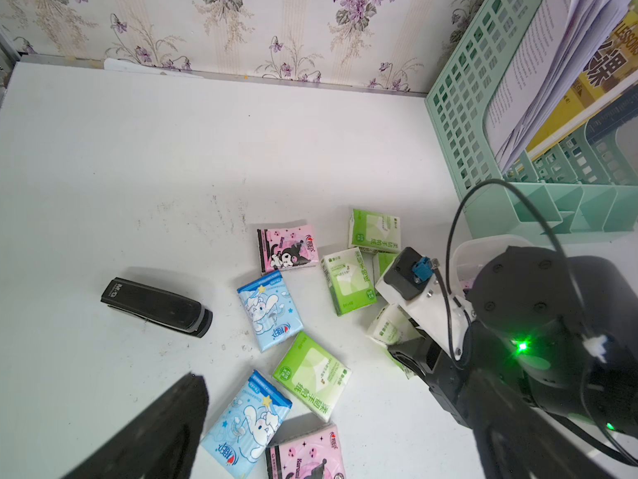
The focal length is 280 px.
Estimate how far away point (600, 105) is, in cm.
40.6
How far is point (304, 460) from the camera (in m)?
0.275
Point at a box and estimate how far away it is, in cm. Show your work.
Pixel: (309, 371)
Edge pixels: (286, 354), (339, 397)
Span in pixels = √((339 - 286)² + (397 - 354)²) = 68 px
Physical span ≈ 7.1 cm
Depth = focal length · physical span / span in pixels = 280 · 7.1 / 68 = 29.2 cm
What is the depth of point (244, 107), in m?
0.472
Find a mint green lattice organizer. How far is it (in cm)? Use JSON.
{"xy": [562, 175], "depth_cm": 48.4}
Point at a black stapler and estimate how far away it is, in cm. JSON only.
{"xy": [163, 307], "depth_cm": 28.5}
